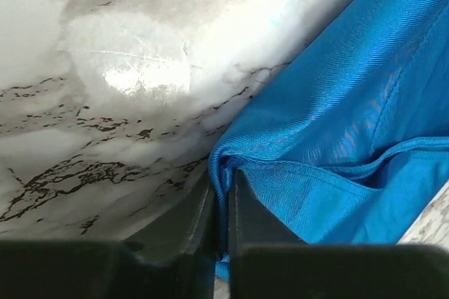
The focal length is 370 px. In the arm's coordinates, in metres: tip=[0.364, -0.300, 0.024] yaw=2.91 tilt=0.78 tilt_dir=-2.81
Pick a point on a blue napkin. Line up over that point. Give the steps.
Blue napkin: at (354, 137)
Going straight down, the gripper lands at: (216, 171)
Error right in the image: about 0.095 m
Error up in the image: about -0.018 m, after correcting for the viewing angle (in raw pixels, the point is above the landing spot)
Image right, in the arm's axes = (cos(yaw), sin(yaw)) = (cos(2.91), sin(2.91)) = (-0.973, 0.230)
Image up, in the arm's axes = (-sin(yaw), cos(yaw)) = (-0.230, -0.973)
Move = error right * image right + error up * image up = 0.095 * (-0.973, 0.230) + (-0.018) * (-0.230, -0.973) = (-0.088, 0.039) m
Target = tip + move = (0.364, -0.300) + (-0.088, 0.039) = (0.276, -0.261) m
Length of the move = sqrt((-0.088)^2 + 0.039^2) = 0.096 m
Lined up before the move (within 0.02 m)? 0.096 >= 0.02, so no
